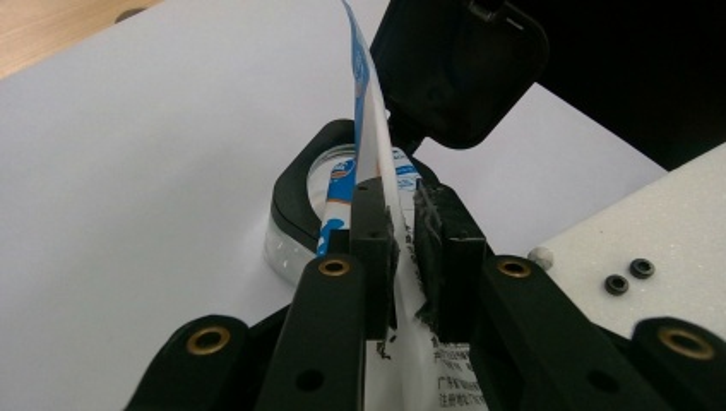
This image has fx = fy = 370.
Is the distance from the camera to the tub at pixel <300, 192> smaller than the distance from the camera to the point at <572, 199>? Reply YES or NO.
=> YES.
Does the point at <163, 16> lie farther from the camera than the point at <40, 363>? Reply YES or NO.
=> YES.
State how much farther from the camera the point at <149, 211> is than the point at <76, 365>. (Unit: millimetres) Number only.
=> 45
